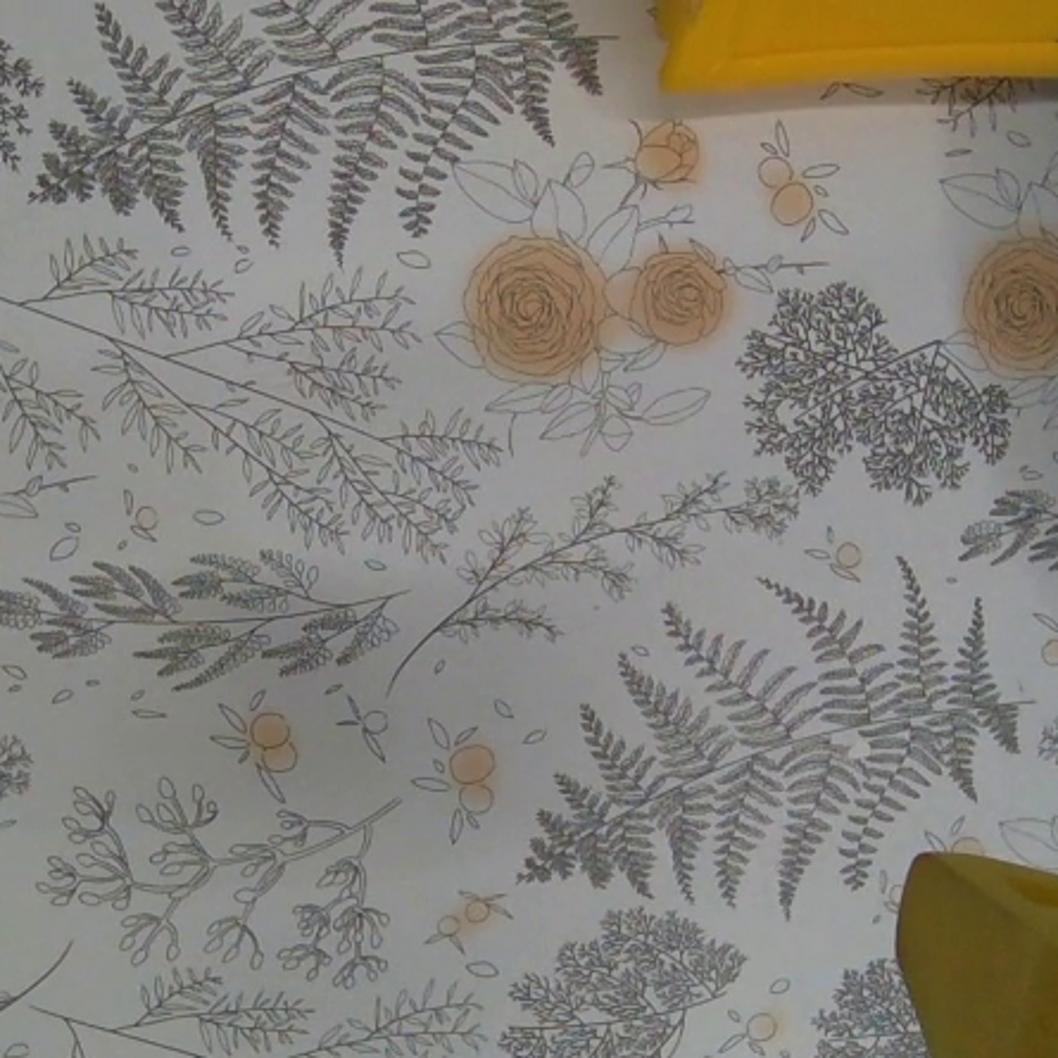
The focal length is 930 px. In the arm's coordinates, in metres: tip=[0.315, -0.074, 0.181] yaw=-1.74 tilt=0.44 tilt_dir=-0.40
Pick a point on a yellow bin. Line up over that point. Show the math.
Yellow bin: pixel (723, 41)
Spot straight below the gripper: (358, 682)
Error right in the image: about 0.089 m
Error up in the image: about 0.157 m
Image right, in the arm's axes = (cos(yaw), sin(yaw)) = (cos(-1.74), sin(-1.74)) = (-0.168, -0.986)
Image up, in the arm's axes = (-sin(yaw), cos(yaw)) = (0.986, -0.168)
Move = error right * image right + error up * image up = 0.089 * (-0.168, -0.986) + 0.157 * (0.986, -0.168) = (0.140, -0.114) m
Goal = tip + move = (0.315, -0.074) + (0.140, -0.114) = (0.455, -0.188) m
Length of the move = sqrt(0.140^2 + (-0.114)^2) = 0.181 m
Already lined up (within 0.02 m)? 0.181 >= 0.02, so no
